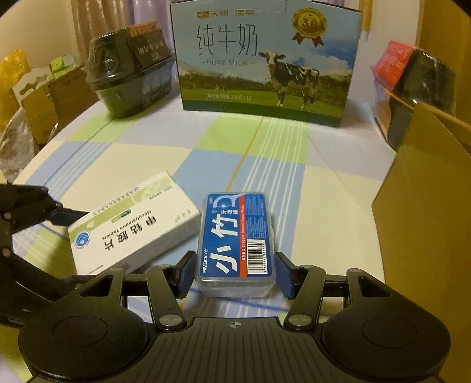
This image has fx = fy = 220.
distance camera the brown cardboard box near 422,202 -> Roughly 116 millimeters from the viewpoint.
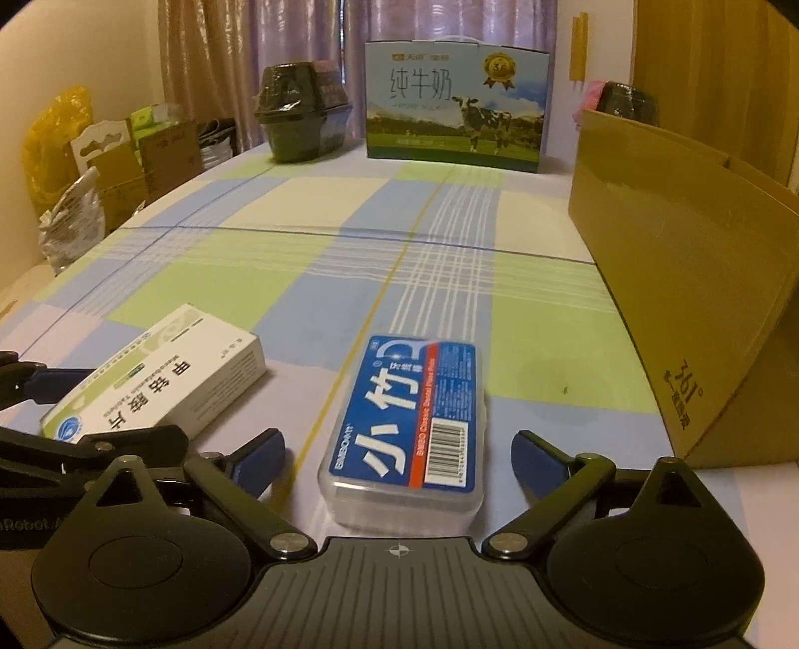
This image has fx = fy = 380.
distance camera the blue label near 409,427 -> Roughly 120 millimeters from the viewpoint.
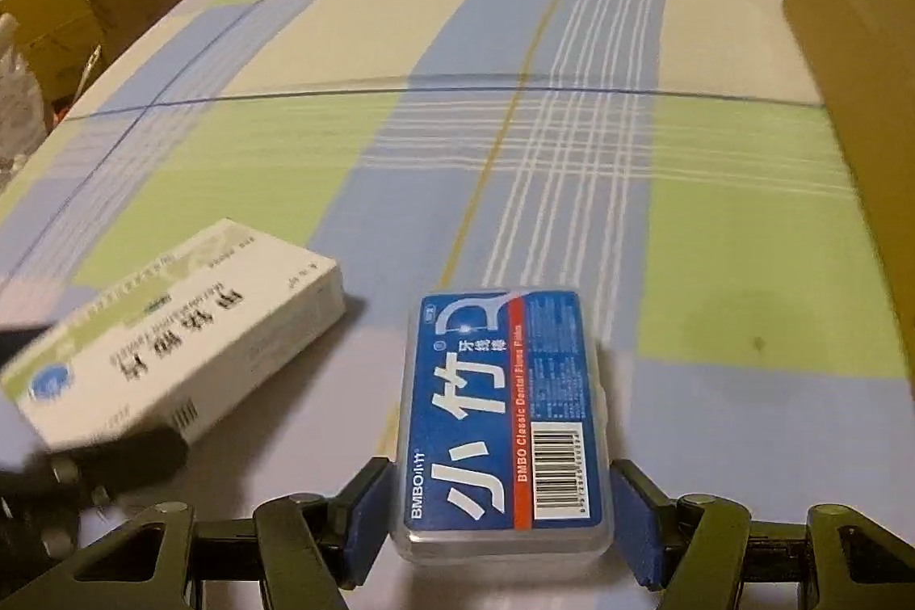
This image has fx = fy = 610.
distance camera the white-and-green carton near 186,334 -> Roughly 178 millimeters from the viewpoint.
